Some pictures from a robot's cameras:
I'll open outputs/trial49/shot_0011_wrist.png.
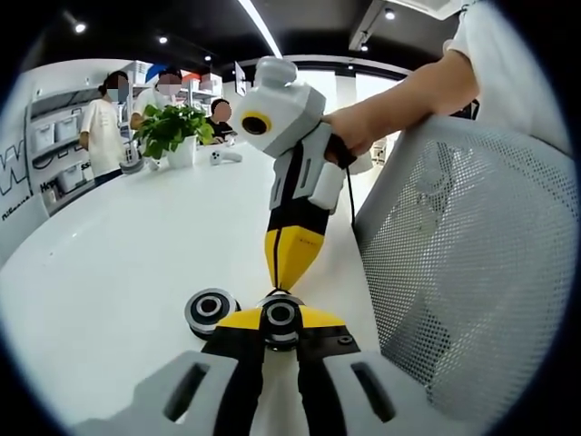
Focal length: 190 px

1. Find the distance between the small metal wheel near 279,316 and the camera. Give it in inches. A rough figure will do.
5 inches
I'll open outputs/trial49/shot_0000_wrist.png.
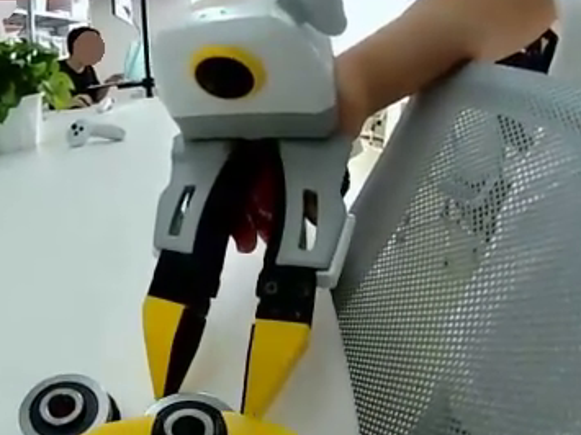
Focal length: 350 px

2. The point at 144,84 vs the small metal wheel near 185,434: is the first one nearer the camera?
No
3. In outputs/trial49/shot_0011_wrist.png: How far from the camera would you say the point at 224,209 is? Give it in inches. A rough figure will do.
13 inches
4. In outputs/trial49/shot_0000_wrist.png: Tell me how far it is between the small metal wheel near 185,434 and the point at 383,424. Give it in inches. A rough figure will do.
4 inches
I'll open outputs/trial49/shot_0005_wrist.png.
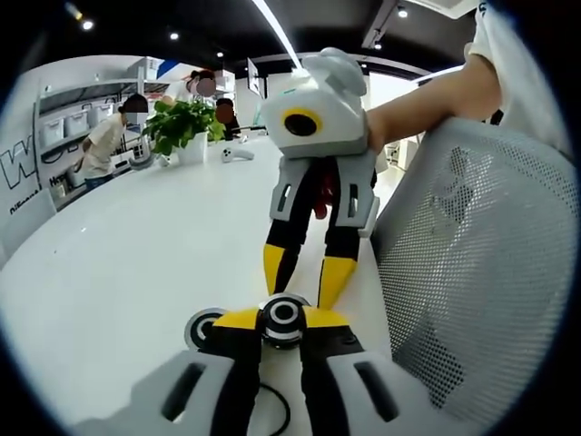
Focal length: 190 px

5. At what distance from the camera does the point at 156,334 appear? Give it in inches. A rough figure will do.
4 inches
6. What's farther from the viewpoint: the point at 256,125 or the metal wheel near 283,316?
The point at 256,125
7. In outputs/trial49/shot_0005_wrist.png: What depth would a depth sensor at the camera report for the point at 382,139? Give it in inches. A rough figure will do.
7 inches
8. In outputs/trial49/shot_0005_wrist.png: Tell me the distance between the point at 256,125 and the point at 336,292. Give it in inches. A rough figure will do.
83 inches
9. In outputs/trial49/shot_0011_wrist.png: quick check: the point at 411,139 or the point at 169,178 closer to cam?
The point at 411,139
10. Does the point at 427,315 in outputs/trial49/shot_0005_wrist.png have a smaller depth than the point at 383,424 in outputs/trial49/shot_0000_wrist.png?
Yes
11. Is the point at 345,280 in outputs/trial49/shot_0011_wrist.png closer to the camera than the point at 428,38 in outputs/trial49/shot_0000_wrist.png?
Yes
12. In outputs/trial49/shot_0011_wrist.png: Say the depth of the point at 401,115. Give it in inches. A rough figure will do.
7 inches
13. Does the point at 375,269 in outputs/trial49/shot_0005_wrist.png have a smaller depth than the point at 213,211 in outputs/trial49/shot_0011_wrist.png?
Yes
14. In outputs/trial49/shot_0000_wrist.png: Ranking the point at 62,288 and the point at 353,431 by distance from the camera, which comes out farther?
The point at 62,288
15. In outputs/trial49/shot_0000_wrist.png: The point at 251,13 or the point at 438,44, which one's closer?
The point at 251,13
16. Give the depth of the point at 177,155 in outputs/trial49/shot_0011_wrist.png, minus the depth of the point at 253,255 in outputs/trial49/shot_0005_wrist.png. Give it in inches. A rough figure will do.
18 inches
